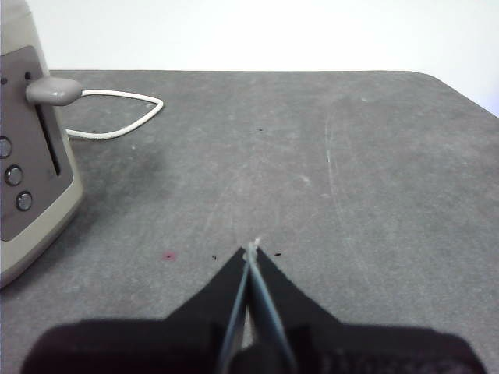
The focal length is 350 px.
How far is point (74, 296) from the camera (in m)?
0.25
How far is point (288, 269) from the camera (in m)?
0.28
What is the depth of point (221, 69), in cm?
70.9
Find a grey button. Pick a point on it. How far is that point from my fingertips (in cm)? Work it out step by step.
Where the fingertips would meet: at (255, 253), depth ≈ 13.4 cm
Grey button: at (5, 146), depth ≈ 21.9 cm
Ahead = object depth - fingertip depth = 21.9 - 13.4 = 8.5 cm
Right of the fingertips ≈ -15.5 cm
Down from the fingertips ≈ -5.1 cm
Straight-line distance = sqrt(ahead^2 + right^2 + down^2) = sqrt(8.5^2 + (-15.5)^2 + (-5.1)^2) = 18.4 cm
